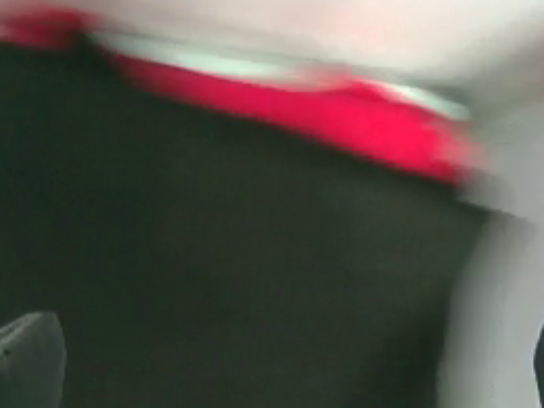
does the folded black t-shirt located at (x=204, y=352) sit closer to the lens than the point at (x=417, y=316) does Yes.
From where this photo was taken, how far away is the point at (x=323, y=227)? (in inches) 16.5 in.
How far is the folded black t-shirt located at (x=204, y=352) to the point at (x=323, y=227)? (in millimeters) 93 mm.
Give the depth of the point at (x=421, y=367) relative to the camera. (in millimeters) 427 mm.
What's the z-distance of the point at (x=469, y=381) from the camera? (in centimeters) 43.0 cm.
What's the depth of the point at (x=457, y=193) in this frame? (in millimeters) 449 mm.
